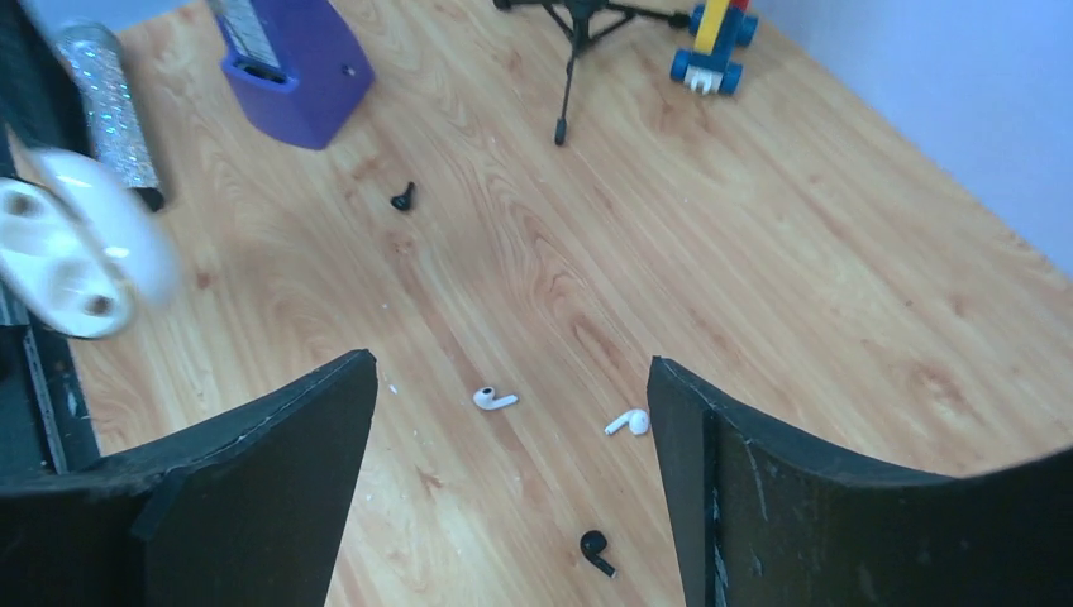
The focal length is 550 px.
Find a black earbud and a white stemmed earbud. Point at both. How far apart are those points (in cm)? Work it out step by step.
Black earbud: pixel (594, 543), depth ≈ 35.9 cm
White stemmed earbud: pixel (635, 417), depth ≈ 38.9 cm
Difference in the image plane ≈ 8.4 cm
Depth difference = 38.9 - 35.9 = 3.0 cm
Distance = √(difference in the image plane² + depth difference²) = √(8.4² + 3.0²) = 8.9 cm
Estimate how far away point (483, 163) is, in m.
0.494
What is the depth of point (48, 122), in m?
0.166
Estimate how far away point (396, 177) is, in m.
0.492
